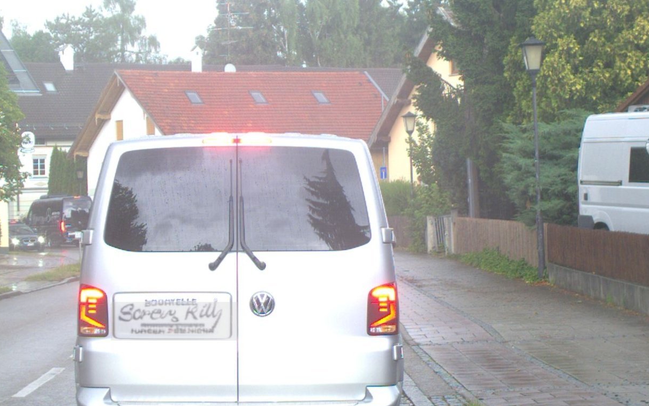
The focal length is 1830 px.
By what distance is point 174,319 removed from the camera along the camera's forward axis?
985 cm

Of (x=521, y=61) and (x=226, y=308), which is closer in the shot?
(x=226, y=308)

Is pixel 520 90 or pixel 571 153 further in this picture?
pixel 520 90

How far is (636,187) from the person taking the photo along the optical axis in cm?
2814

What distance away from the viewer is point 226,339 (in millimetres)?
9808

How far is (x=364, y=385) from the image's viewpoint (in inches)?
387

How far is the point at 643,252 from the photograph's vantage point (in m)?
24.4

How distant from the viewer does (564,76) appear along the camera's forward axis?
34.4 metres

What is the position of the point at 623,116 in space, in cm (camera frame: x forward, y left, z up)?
(2891, -466, 135)

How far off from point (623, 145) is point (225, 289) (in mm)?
19719

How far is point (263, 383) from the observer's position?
9777 mm

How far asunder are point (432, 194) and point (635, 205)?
109 feet

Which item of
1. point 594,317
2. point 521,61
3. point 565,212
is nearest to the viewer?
point 594,317

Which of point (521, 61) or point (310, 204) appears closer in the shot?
point (310, 204)

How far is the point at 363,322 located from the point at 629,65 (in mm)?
25922

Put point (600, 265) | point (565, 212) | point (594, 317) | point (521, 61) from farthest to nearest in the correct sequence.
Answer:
point (521, 61)
point (565, 212)
point (600, 265)
point (594, 317)

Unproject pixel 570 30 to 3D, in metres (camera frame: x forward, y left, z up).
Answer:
(34.96, -4.64, 3.23)

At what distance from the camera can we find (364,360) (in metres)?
9.83

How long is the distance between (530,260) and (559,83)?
12.8ft

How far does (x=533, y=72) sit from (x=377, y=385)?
28.3 metres

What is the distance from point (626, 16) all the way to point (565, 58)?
139 cm

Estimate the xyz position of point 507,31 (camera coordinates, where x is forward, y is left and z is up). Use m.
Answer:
(38.73, -3.82, 3.56)

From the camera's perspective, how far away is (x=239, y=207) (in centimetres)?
985
